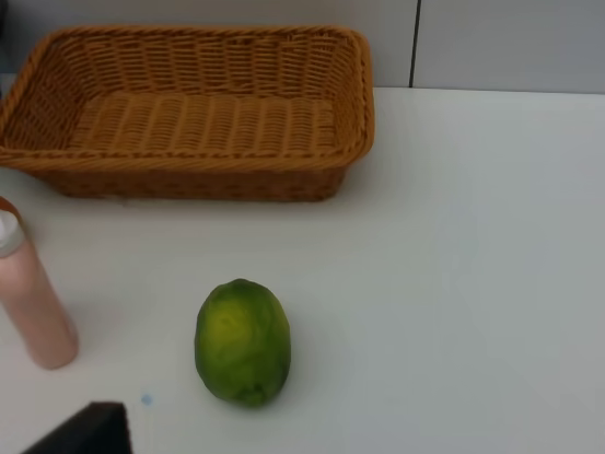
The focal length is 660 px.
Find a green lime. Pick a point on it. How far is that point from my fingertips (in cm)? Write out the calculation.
Where the fingertips would meet: pixel (366, 424), depth: about 12.0 cm
Green lime: pixel (244, 342), depth: about 38.4 cm
Ahead = object depth - fingertip depth = 38.4 - 12.0 = 26.4 cm
Right of the fingertips: about -6.5 cm
Down from the fingertips: about 1.8 cm
Total distance = sqrt(ahead^2 + right^2 + down^2) = sqrt(26.4^2 + (-6.5)^2 + 1.8^2) = 27.2 cm
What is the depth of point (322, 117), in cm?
62.8
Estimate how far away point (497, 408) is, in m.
0.425
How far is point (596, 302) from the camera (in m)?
0.486
